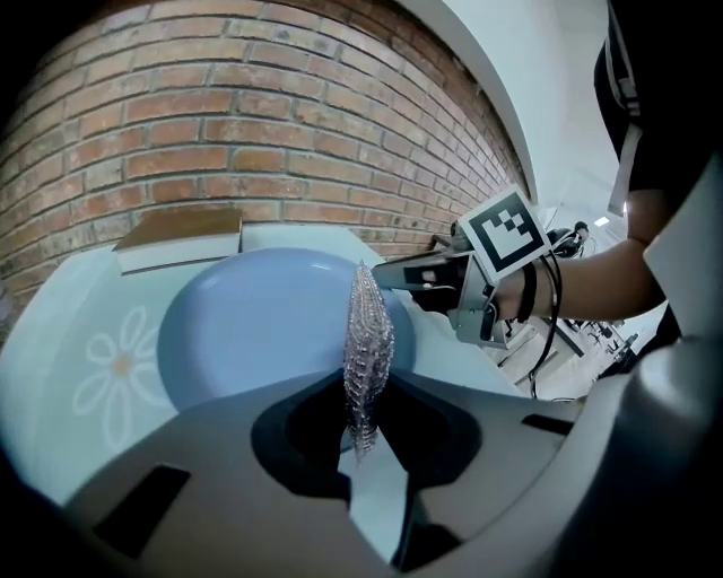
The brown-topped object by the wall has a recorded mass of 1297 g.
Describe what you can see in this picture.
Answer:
A gripper holds a shiny, silvery textured object over a blue plate on a pale table with a flower design, with a brick wall behind and a person's arm wearing a device with a square marker on the right.
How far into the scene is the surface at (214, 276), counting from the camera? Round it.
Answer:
Depth: 17 cm.
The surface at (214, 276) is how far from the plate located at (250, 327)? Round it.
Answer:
roughly 8 cm
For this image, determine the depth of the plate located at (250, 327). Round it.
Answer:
Roughly 17 cm.
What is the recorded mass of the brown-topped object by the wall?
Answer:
Its recorded mass is 1297 g.
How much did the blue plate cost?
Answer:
I can't tell what the plate cost from the photo.
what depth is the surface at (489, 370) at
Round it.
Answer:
Close to 19 cm.
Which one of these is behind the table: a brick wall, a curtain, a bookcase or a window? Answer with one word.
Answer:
Wall
